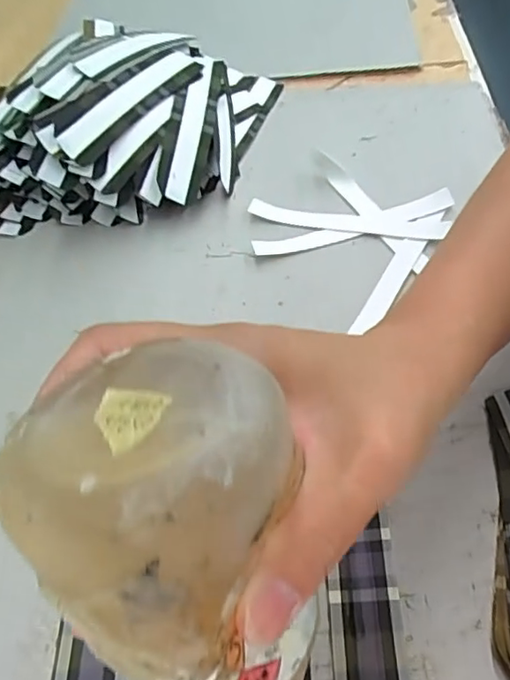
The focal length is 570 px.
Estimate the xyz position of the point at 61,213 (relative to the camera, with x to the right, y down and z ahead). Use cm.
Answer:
(-14.1, -9.1, 43.3)

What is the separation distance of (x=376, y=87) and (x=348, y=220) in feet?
0.546

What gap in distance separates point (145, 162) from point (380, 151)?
181 mm

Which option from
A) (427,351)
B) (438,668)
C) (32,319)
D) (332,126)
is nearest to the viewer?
(427,351)

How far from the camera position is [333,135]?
46.4cm

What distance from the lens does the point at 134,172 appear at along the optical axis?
15.82 inches

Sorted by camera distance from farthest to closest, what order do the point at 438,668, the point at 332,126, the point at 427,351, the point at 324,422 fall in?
1. the point at 332,126
2. the point at 438,668
3. the point at 427,351
4. the point at 324,422

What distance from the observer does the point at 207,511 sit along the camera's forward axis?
4.14 inches

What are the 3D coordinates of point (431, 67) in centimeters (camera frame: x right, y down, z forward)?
(15.5, -23.5, 51.5)

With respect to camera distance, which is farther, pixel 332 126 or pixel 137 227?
pixel 332 126

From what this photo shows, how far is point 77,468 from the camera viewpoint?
11.8 centimetres

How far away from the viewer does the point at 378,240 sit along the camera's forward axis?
38.9 centimetres

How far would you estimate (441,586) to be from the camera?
0.245 meters

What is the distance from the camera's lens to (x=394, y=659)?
0.229 metres

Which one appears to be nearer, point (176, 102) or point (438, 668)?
point (438, 668)

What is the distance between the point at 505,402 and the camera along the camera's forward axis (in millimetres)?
292

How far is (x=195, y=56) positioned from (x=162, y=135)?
92mm

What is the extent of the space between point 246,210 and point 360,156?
0.107 meters

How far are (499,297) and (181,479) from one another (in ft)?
0.525

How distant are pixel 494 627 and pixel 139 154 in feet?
1.154

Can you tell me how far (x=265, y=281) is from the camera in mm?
377

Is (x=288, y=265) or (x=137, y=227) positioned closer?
(x=288, y=265)

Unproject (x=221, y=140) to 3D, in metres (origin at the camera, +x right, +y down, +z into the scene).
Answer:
(-0.025, -0.149, 0.449)
